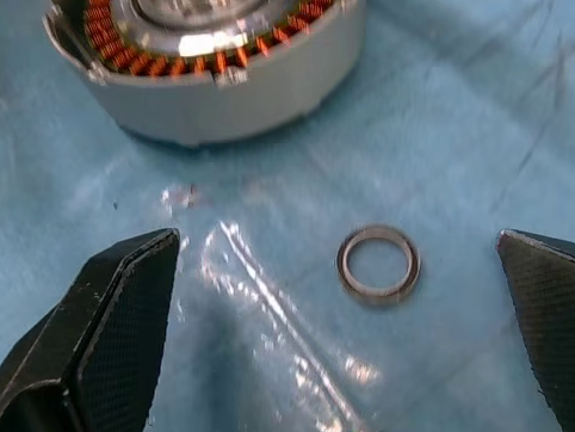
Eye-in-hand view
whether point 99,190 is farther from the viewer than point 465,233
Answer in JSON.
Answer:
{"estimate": true}
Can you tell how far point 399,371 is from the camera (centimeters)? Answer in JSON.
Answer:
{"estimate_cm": 10.7}
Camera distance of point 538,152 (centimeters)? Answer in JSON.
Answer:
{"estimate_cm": 12.3}
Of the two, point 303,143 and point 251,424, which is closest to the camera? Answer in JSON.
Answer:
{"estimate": "point 251,424"}
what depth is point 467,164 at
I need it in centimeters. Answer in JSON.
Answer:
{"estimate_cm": 12.5}
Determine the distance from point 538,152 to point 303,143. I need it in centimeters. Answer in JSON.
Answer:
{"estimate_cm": 6.3}
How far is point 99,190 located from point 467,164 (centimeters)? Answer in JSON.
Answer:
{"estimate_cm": 10.6}
